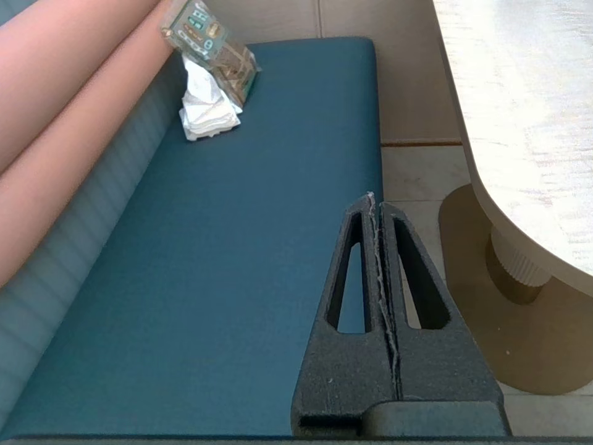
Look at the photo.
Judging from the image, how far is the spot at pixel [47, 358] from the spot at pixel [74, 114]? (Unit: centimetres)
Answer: approx. 41.4 centimetres
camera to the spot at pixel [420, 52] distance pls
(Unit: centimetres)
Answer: approx. 142.9 centimetres
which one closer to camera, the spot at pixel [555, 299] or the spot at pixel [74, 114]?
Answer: the spot at pixel [74, 114]
